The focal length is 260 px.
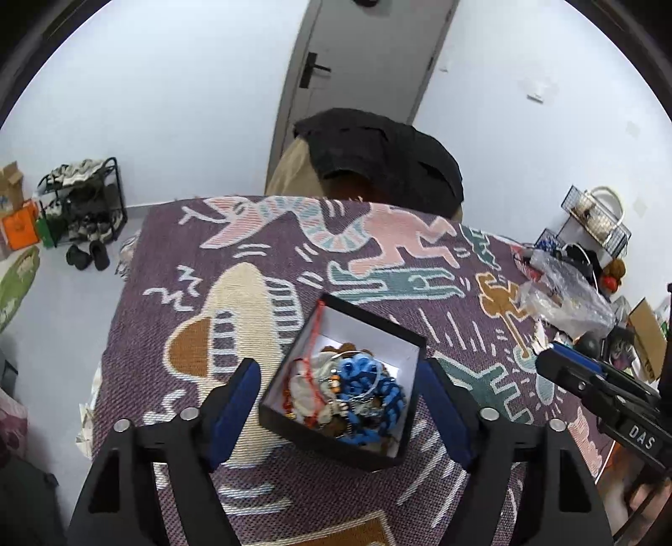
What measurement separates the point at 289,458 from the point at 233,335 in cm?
12.6

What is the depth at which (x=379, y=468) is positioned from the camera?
160 millimetres

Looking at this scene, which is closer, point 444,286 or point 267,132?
point 444,286

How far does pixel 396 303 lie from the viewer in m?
0.325

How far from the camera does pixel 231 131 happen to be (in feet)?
3.926

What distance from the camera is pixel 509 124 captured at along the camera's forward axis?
804 millimetres

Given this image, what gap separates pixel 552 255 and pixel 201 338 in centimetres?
73.5

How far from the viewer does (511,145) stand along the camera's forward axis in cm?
83.3

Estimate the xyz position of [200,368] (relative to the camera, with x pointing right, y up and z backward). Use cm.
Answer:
(-12.2, -6.8, -20.0)

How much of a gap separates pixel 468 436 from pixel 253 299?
0.806ft

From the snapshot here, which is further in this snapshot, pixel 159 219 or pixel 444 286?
pixel 444 286

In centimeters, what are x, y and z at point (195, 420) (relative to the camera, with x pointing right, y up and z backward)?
(-4.7, -4.3, -6.9)

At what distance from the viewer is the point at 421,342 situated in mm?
218

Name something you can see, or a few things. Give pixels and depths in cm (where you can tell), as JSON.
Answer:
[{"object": "thin silver hoop", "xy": [357, 371]}, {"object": "shoe rack", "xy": [80, 206]}, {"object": "patterned purple cloth", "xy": [269, 303], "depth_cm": 27.2}, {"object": "black garment", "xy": [378, 159], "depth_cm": 55.4}, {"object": "clear plastic bag", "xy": [563, 298]}, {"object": "black jewelry box", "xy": [357, 451], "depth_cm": 14.5}]

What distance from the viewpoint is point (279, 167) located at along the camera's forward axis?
59.1 cm

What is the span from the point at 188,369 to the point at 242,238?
0.197 metres

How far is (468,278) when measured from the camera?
41.8cm
